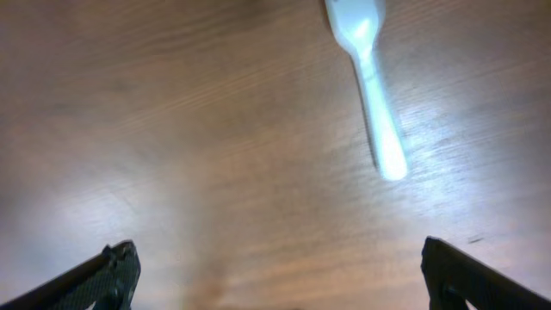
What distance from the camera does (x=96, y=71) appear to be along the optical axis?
19.2 cm

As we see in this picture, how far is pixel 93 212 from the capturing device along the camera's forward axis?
269 mm

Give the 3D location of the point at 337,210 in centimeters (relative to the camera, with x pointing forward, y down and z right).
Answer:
(24.6, 5.0, 5.7)

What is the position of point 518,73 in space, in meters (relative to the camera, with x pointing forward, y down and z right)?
(0.174, -0.051, 0.155)

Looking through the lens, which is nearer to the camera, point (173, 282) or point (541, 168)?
point (541, 168)

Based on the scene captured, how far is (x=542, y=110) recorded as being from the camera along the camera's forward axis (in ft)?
0.610

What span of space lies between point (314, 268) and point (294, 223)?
0.227ft

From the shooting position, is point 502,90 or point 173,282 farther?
point 173,282

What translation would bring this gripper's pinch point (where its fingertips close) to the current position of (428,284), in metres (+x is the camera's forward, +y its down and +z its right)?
(-0.008, 0.006, 0.049)

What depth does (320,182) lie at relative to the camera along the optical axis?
231 mm

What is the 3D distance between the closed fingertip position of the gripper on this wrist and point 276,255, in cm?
20.2

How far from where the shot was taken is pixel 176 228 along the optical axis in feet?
0.897

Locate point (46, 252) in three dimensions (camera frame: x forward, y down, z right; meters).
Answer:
(0.311, 0.111, -0.255)

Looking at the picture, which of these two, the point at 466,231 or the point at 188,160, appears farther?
the point at 466,231

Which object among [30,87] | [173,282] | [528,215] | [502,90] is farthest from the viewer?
[173,282]

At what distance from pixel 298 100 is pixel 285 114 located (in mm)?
14

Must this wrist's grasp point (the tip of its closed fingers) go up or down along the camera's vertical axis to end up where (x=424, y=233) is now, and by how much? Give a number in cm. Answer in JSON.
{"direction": "down", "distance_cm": 3.9}

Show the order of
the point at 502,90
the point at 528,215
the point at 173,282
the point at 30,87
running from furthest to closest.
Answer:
the point at 173,282 > the point at 528,215 > the point at 30,87 > the point at 502,90

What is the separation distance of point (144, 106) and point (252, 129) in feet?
0.267

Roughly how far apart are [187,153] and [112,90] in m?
0.070

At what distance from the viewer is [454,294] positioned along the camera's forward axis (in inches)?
2.88

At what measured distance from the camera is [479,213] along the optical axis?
0.238 m

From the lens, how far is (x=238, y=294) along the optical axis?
0.328 metres

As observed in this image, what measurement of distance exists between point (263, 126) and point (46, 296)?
160 millimetres

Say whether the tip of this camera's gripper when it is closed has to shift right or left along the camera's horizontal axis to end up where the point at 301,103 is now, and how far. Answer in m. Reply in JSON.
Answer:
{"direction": "right", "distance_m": 0.020}

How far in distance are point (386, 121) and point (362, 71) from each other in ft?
0.131

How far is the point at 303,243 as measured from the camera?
0.894ft
